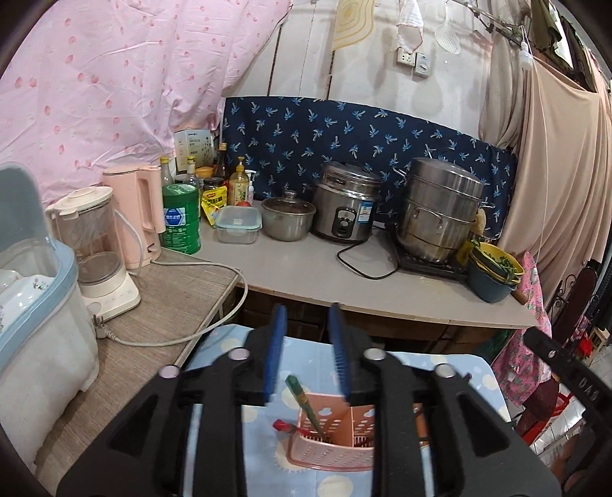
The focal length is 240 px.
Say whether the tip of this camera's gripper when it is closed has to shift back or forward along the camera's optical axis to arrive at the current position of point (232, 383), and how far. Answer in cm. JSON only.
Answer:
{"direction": "back", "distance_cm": 6.7}

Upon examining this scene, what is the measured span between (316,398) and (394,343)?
64.1cm

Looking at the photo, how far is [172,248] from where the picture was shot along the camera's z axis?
57.6cm

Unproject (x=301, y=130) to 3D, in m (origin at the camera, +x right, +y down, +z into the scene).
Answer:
(-0.021, -0.509, 0.926)

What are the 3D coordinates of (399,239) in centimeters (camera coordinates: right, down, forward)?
(32.5, -3.1, 78.7)

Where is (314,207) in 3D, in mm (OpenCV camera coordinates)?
(27, -142, 812)

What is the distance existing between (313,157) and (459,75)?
0.919 metres

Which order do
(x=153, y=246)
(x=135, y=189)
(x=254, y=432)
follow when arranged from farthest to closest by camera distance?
1. (x=153, y=246)
2. (x=135, y=189)
3. (x=254, y=432)

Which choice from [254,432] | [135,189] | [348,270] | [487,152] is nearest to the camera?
[254,432]

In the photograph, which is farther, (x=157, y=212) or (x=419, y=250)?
(x=419, y=250)

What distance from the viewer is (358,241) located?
33.04 inches

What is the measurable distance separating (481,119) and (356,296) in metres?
1.130

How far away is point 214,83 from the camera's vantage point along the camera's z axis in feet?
2.325

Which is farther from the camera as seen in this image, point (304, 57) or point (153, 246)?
point (304, 57)

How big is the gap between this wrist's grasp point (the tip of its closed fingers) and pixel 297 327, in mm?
665

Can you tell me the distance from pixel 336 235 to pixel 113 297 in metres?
0.684

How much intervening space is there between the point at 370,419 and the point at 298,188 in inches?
38.32

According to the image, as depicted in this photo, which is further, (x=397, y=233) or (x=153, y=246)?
(x=397, y=233)

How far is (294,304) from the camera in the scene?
0.716 meters

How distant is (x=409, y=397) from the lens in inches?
2.17

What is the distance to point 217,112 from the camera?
888 millimetres

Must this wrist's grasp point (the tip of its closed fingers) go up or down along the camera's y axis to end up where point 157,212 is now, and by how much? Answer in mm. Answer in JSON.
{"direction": "up", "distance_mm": 112}

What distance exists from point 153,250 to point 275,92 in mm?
905

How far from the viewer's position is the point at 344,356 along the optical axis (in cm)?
8.0

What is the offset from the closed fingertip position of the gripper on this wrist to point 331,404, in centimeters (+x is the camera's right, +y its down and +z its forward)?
(2.9, 14.5, 9.7)

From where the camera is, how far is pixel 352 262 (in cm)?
72.8

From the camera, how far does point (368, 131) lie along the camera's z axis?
34.55 inches
